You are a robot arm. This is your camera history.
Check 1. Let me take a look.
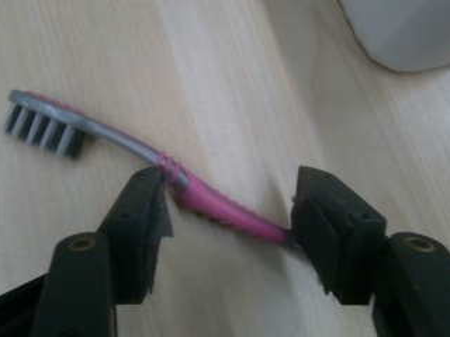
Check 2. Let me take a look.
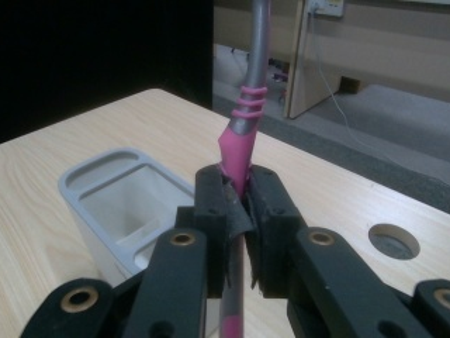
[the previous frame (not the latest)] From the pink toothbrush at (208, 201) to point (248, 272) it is 3 centimetres.
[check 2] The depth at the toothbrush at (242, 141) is 10 centimetres.
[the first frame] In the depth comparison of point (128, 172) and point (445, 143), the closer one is point (128, 172).
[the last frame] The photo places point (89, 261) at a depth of 32 centimetres.
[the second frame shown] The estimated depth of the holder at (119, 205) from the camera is 28 centimetres.
